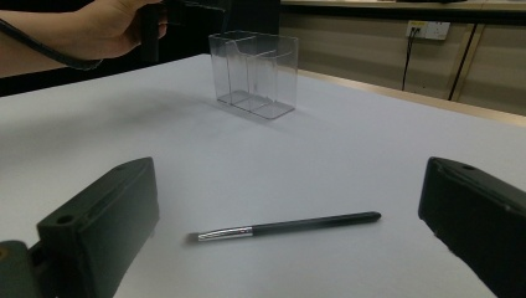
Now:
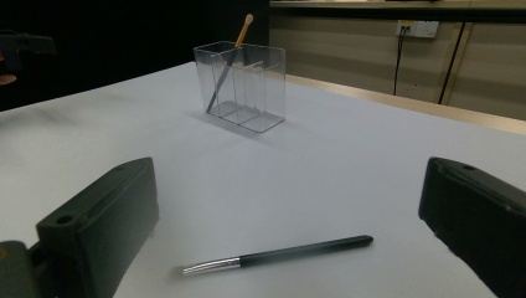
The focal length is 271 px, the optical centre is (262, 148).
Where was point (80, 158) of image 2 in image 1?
[96, 137]
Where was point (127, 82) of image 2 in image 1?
[140, 71]
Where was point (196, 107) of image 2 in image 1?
[208, 95]
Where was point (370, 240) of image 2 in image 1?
[377, 216]
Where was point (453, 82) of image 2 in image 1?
[462, 85]
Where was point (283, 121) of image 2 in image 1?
[294, 109]
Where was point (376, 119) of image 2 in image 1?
[385, 111]
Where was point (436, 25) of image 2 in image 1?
[446, 27]
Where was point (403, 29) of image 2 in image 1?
[413, 30]
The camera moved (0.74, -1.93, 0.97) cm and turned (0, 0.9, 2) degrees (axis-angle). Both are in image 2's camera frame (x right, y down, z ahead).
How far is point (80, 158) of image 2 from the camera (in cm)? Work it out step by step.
In image 1: (96, 137)
Lens distortion: small
Corrected for the turn = (96, 137) rotated by (0, -0.9, -2) degrees = (90, 143)
Disparity in y = 143 - 158 = -15 px
Pixels from centre = 143 - 148 = -5 px
Depth = (focal length * move down - pixels from centre * move ahead) / disparity = (271 * (-1.93) - (-5) * 0.97) / (-15) = (-523.03 - (-4.85)) / (-15) = -518.18 / (-15) = 34.5 cm
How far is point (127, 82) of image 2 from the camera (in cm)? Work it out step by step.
In image 1: (140, 71)
Lens distortion: small
Corrected for the turn = (140, 71) rotated by (0, -0.9, -2) degrees = (132, 75)
Disparity in y = 75 - 82 = -7 px, too small to triangulate
Depth ≈ 60.0 cm
